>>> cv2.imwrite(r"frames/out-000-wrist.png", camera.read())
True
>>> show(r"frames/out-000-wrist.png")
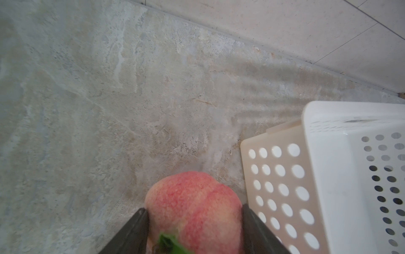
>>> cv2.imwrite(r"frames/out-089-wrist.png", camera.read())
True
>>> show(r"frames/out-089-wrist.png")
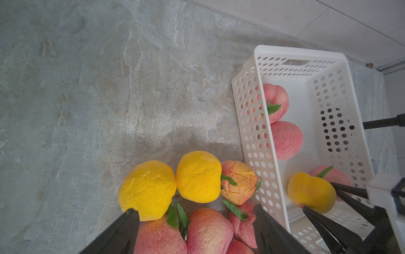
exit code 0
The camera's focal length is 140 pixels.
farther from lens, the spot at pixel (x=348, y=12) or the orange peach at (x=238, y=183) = spot at pixel (x=348, y=12)
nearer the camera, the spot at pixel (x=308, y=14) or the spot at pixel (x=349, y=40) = spot at pixel (x=308, y=14)
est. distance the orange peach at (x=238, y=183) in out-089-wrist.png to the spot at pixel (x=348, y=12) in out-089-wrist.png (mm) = 479
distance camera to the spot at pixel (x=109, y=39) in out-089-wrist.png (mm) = 230
